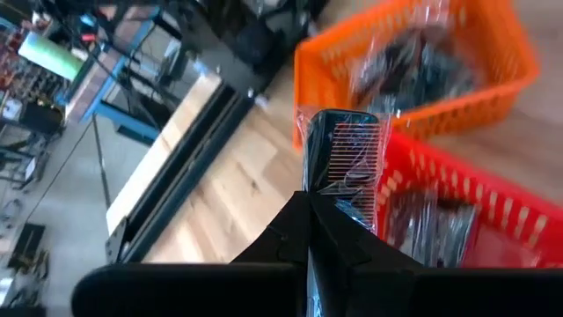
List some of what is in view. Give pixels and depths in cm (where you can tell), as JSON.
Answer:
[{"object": "clear-wrapped black comb", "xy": [345, 158]}, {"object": "orange basket", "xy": [493, 53], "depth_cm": 16.5}]

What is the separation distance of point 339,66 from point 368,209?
0.575ft

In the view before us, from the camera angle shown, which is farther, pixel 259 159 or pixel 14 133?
pixel 14 133

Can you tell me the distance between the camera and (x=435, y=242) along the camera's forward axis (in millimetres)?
149

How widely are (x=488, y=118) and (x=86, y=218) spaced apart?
3706mm

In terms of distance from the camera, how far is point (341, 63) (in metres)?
0.250

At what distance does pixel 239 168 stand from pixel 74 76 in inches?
61.90

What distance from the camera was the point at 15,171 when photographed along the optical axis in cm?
419.5

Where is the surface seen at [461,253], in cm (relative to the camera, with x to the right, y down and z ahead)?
(8.9, 4.6, 14.2)

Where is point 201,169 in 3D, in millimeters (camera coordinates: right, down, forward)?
(-104, 10, 363)

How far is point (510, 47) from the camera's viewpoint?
0.146m

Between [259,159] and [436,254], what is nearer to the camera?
[436,254]

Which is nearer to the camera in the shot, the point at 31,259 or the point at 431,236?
the point at 431,236

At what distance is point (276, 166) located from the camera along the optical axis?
28.9cm

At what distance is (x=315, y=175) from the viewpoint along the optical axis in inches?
4.33

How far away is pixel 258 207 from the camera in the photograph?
28.5cm

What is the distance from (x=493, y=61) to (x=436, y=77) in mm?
30

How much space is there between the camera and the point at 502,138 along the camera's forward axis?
174 millimetres
